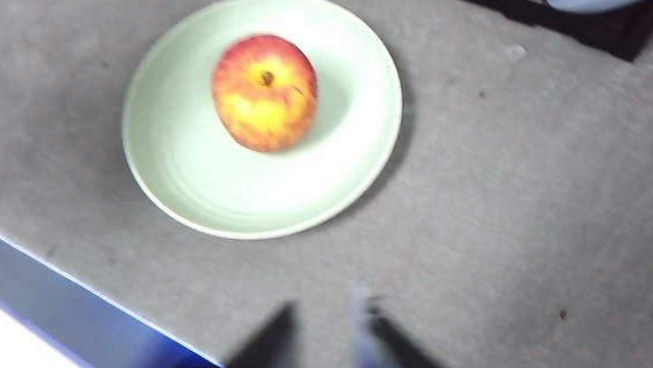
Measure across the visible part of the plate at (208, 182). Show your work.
True size ≈ 19.9 cm
Opposite edges: (122, 113), (401, 113)
Size in pixels = 401 - 122 = 279 px
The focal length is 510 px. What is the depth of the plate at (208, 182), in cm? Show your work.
Depth = focal length × true size / size in pixels = 510 × 19.9 / 279 = 36.4 cm
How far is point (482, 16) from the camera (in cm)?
40.6
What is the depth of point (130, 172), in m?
0.387
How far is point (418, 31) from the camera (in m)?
0.408
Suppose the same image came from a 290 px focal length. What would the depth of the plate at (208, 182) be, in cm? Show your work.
Depth = focal length × true size / size in pixels = 290 × 19.9 / 279 = 20.7 cm
